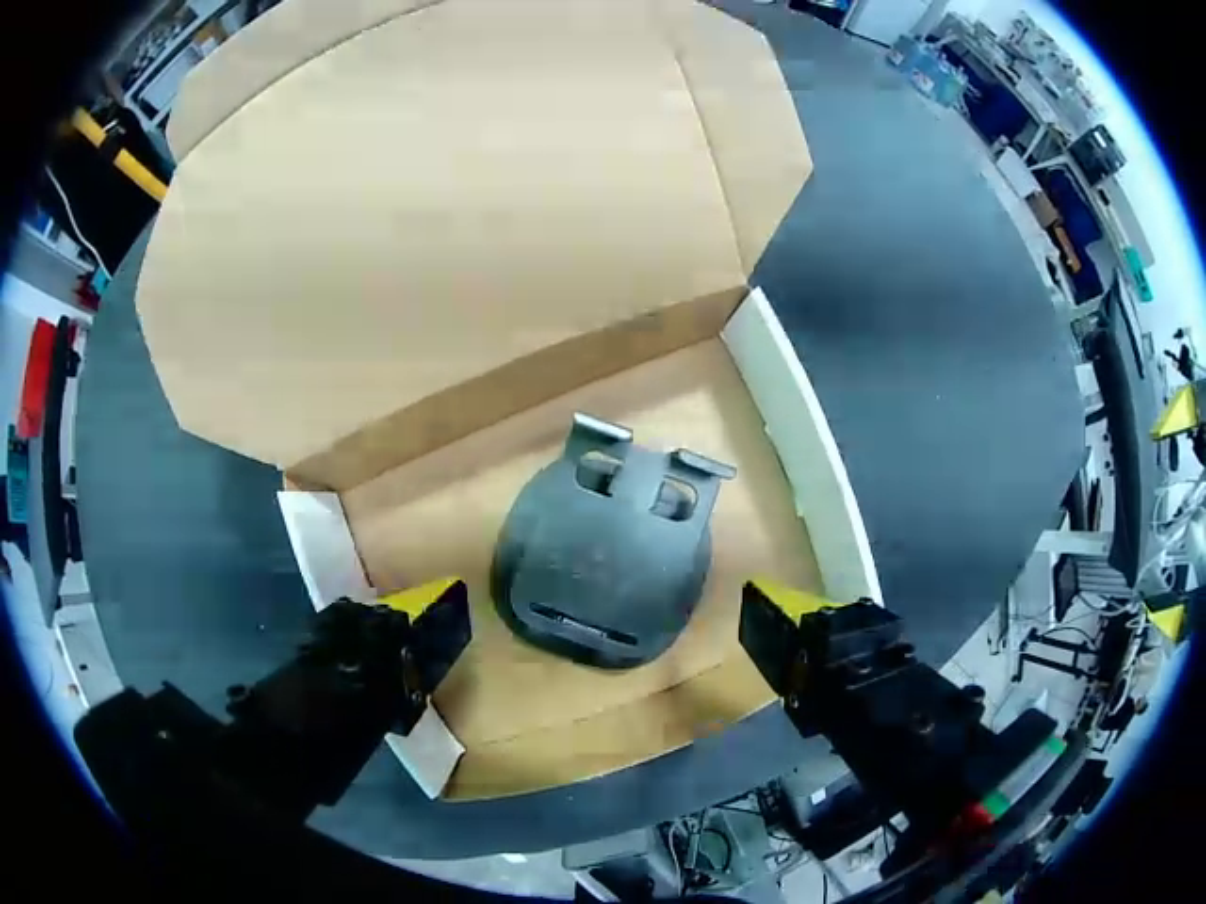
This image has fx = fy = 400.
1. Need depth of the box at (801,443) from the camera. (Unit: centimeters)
13.4 cm
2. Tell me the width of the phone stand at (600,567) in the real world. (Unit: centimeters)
7.7 cm
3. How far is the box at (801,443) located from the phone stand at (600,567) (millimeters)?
85 mm
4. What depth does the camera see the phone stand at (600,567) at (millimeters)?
132 mm
